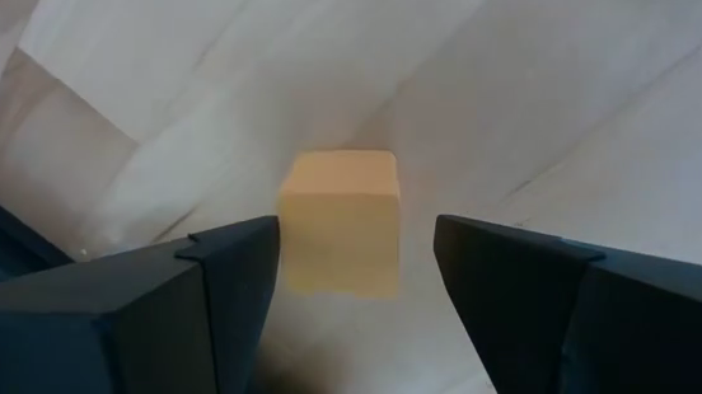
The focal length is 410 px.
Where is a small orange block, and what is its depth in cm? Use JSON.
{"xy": [340, 235], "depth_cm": 9.6}
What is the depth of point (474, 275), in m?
0.084
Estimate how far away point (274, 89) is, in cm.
11.4
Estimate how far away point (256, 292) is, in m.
0.082
